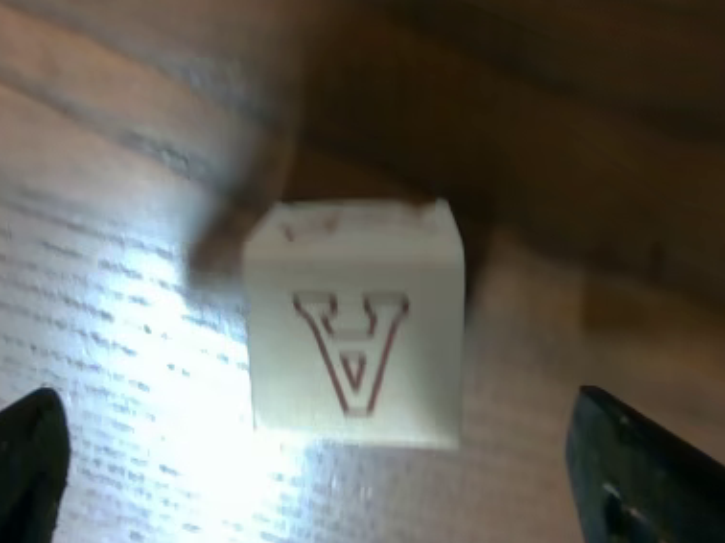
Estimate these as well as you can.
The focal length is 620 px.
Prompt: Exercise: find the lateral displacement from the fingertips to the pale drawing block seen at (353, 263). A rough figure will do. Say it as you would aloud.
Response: six millimetres right

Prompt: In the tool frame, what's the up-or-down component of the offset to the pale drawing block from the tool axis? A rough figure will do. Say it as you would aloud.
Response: thirty millimetres up

